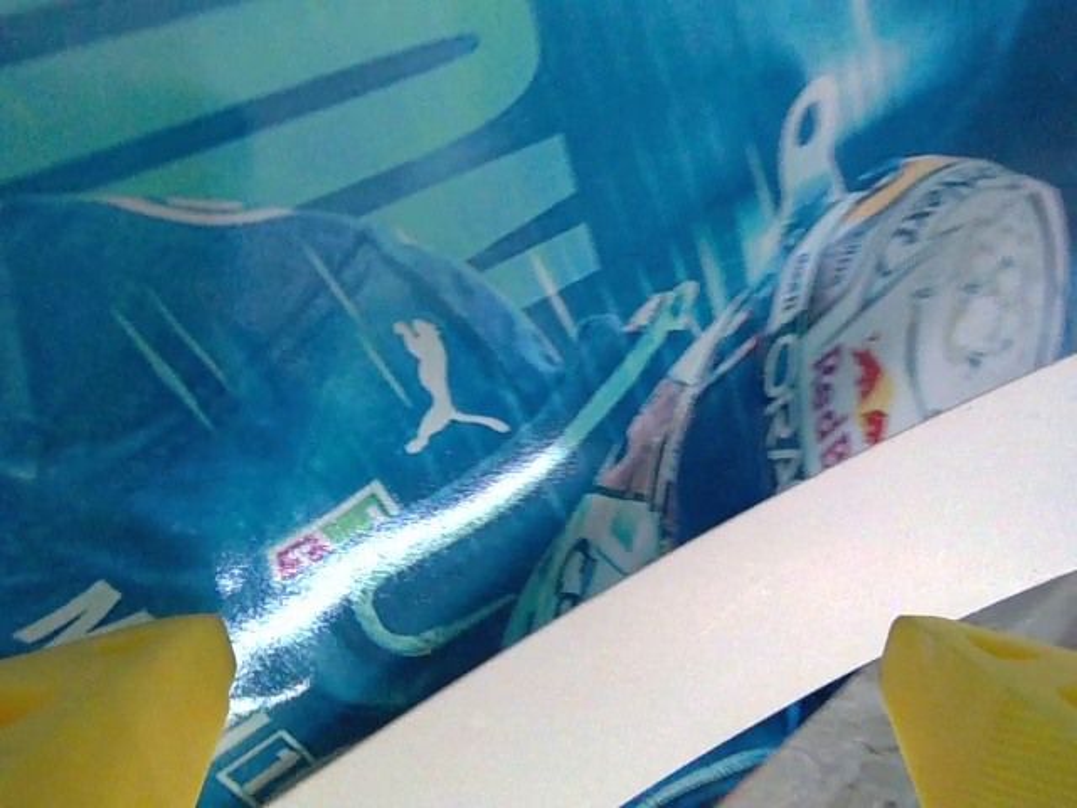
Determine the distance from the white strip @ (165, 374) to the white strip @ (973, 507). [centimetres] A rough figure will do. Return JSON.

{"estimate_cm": 17}

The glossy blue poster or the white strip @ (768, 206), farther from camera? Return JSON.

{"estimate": "white strip"}

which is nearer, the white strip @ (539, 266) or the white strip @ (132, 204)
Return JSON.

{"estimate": "white strip @ (132, 204)"}

